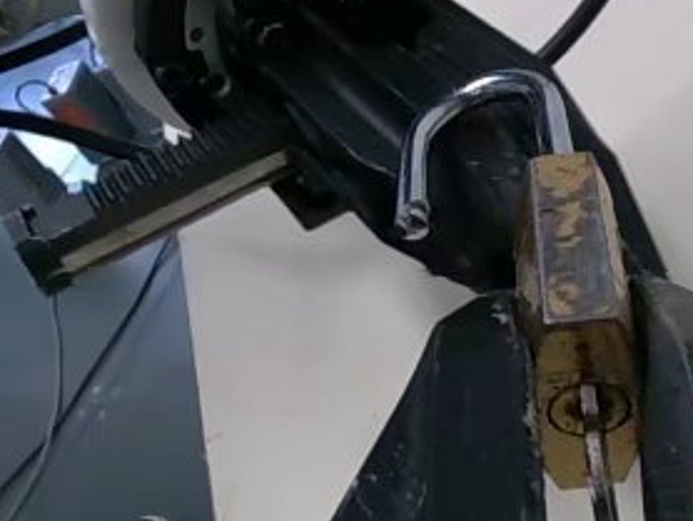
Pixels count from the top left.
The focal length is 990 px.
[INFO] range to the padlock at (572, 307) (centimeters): 9
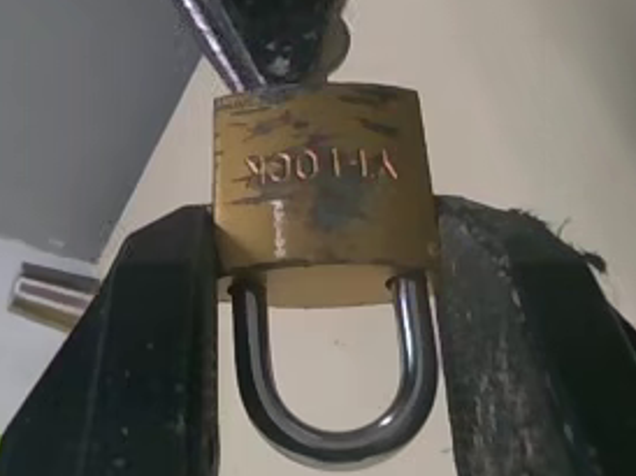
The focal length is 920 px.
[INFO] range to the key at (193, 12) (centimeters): 11
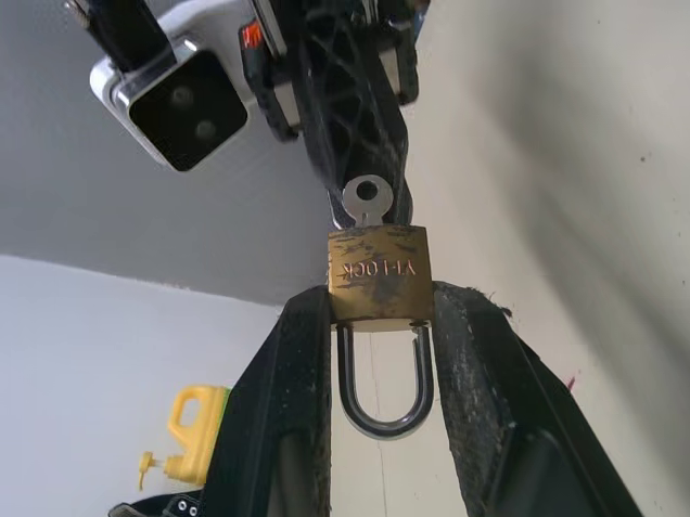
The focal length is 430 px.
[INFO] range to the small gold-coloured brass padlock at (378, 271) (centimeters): 10
